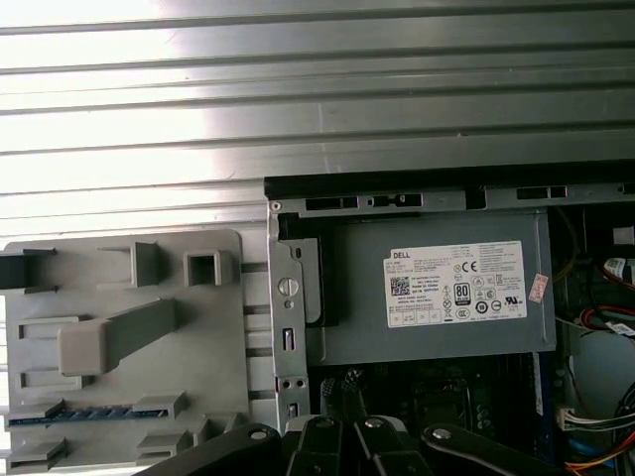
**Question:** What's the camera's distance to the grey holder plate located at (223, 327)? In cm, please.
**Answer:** 36.3 cm

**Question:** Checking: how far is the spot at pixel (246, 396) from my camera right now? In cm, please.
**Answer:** 36.2 cm

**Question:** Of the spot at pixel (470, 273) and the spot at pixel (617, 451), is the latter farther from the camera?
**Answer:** Yes

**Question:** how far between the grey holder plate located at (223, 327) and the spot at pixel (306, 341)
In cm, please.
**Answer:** 18.0 cm

